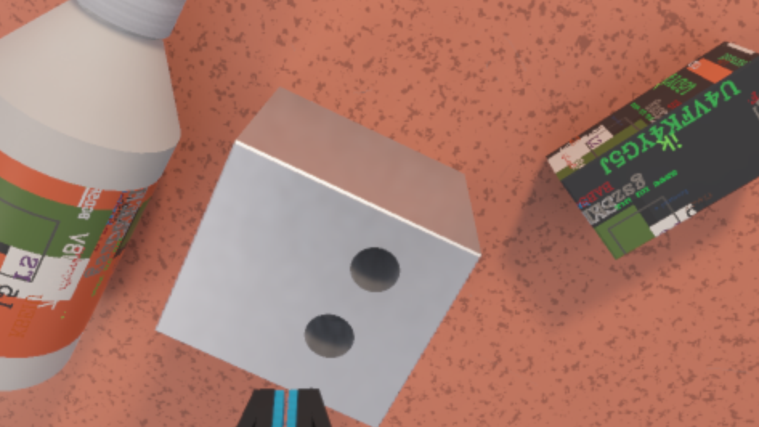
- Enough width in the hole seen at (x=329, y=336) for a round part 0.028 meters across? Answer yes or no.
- No.
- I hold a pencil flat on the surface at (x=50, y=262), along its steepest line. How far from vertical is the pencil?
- Approximately 56°.
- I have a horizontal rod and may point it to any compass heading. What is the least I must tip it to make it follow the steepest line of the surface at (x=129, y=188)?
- Approximately 61°.
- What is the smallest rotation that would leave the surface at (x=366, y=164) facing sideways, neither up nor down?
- Approximately 0°.
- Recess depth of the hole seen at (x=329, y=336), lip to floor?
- Approximately 0.020 meters.
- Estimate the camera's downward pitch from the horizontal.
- Approximately 68°.
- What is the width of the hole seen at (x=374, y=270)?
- Approximately 0.013 meters.
